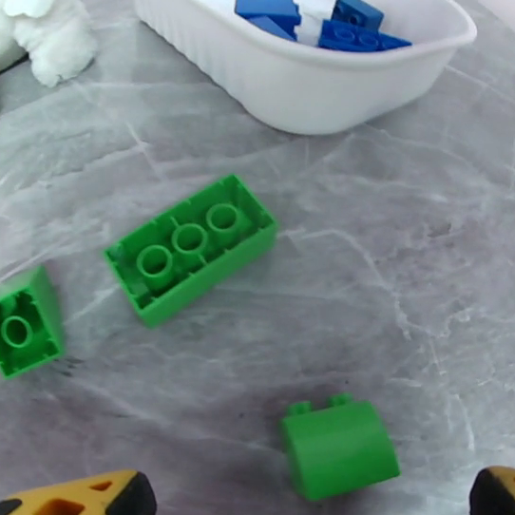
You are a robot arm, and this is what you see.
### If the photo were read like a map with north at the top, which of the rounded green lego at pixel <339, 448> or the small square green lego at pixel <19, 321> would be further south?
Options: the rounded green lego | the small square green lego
the rounded green lego

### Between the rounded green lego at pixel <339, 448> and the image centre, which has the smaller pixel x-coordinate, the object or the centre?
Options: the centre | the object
the centre

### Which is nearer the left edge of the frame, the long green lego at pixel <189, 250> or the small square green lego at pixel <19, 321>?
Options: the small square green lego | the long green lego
the small square green lego

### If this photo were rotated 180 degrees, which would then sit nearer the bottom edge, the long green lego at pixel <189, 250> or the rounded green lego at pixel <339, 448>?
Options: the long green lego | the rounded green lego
the long green lego

